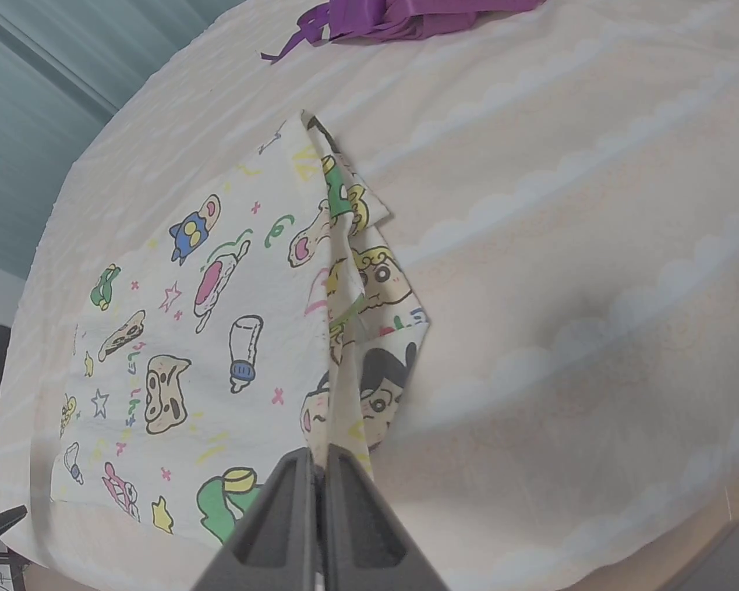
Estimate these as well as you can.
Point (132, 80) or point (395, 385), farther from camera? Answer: point (132, 80)
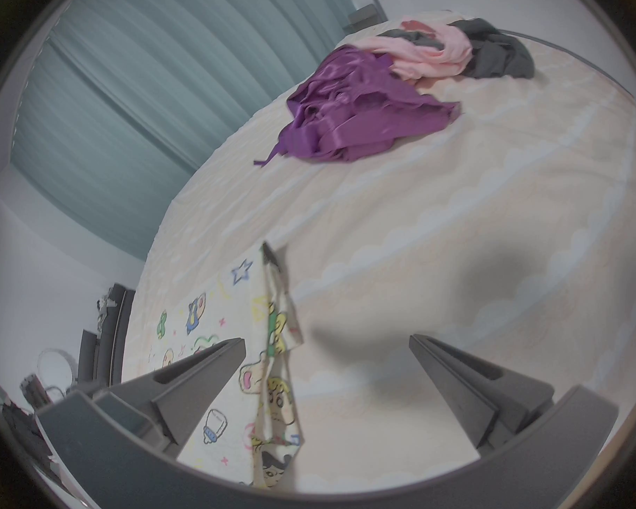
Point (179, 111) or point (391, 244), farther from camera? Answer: point (179, 111)
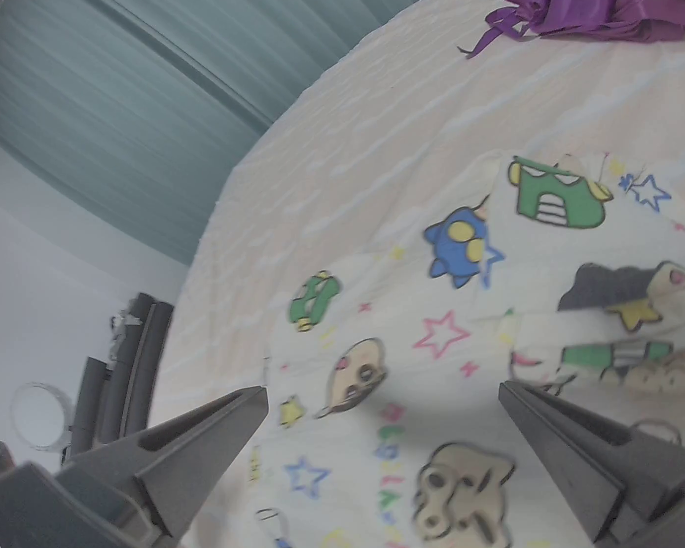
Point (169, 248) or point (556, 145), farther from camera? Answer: point (169, 248)
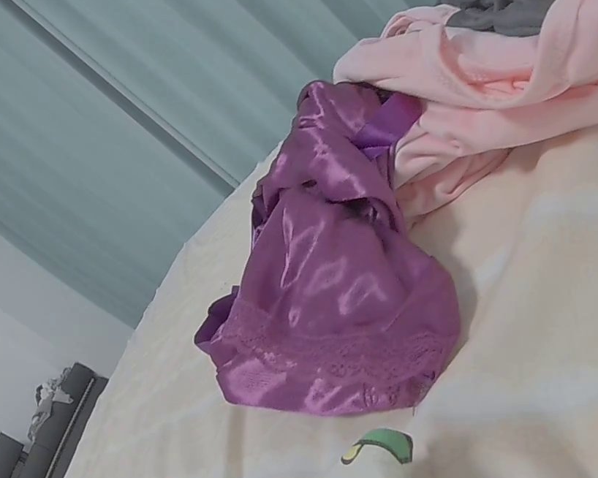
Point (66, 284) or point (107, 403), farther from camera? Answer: point (66, 284)
